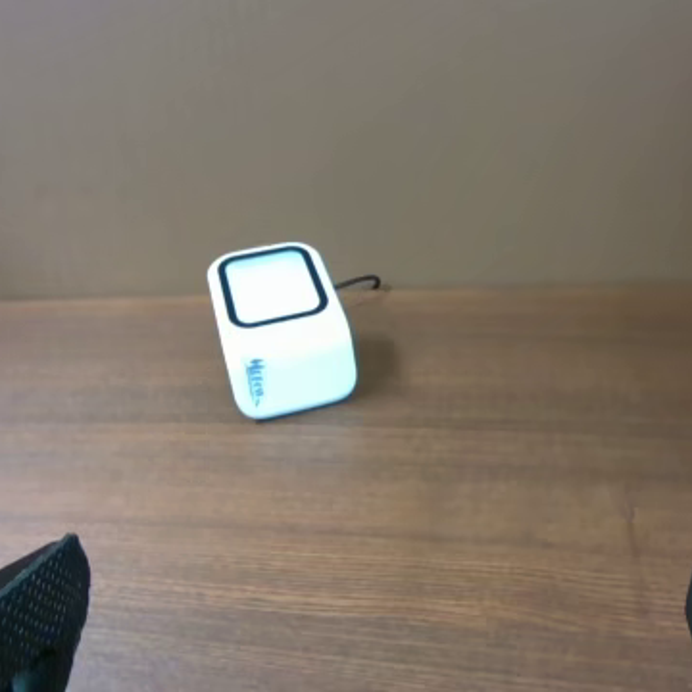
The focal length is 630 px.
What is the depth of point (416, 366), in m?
0.494
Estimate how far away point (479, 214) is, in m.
0.584
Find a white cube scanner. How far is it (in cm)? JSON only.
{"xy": [285, 333], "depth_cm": 43.0}
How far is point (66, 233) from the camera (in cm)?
65.3
